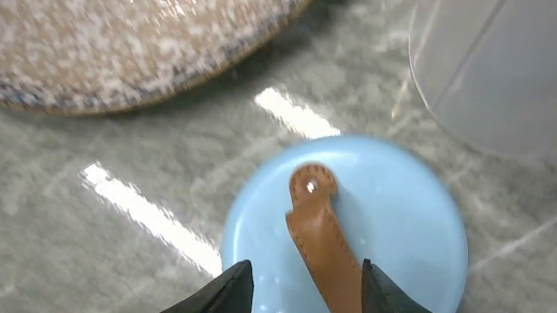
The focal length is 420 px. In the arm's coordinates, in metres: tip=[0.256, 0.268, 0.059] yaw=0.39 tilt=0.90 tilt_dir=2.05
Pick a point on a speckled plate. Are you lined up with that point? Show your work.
Speckled plate: pixel (73, 40)
Going straight down, the gripper lands at: (308, 269)
Gap right in the picture ≈ -0.119 m
Gap up in the picture ≈ 0.106 m
Picture right, in the arm's axes = (cos(yaw), sin(yaw)) = (cos(0.39), sin(0.39)) = (0.925, 0.380)
Picture up, in the arm's axes = (-sin(yaw), cos(yaw)) = (-0.380, 0.925)
Move = gap right · picture right + gap up · picture up = -0.119 · (0.925, 0.380) + 0.106 · (-0.380, 0.925) = (-0.150, 0.053) m
Goal = tip + move = (0.256, 0.268) + (-0.150, 0.053) = (0.106, 0.321) m
Length of the move = √((-0.150)² + 0.053²) = 0.159 m
Lined up (within 0.02 m)? 0.159 ≥ 0.02, so no
